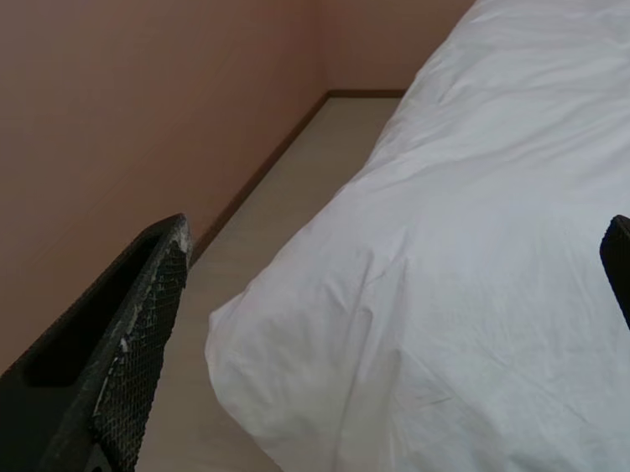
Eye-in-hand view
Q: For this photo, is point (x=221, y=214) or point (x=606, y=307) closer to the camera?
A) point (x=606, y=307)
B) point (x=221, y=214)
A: A
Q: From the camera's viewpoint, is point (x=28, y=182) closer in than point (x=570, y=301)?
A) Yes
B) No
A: B
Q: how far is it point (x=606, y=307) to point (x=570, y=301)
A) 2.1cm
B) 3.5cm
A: B
